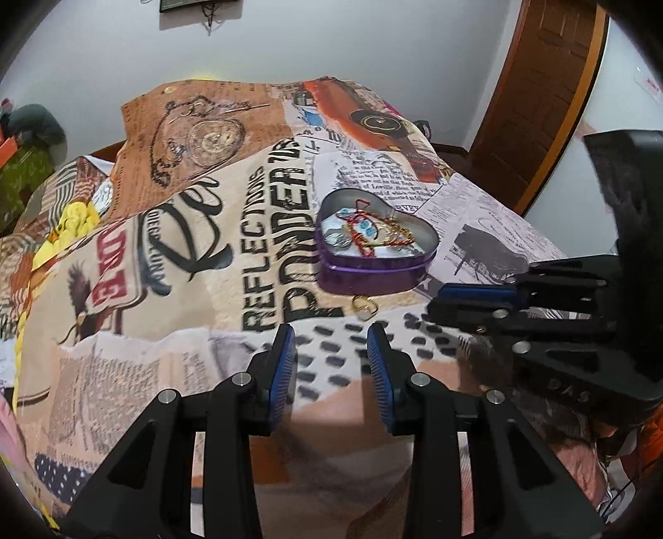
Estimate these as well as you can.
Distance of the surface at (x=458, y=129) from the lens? 69.3 inches.
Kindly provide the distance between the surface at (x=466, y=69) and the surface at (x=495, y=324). My estimate is 82.9 inches.
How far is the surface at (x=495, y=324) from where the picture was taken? It's about 4.0 inches away.
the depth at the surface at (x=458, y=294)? The camera is 5.5 inches from the surface at (x=458, y=294).
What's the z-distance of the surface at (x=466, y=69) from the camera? It's 49.6 inches away.
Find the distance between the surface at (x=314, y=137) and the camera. Depth: 15.1 inches.
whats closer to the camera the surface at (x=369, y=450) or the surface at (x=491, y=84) That's the surface at (x=369, y=450).
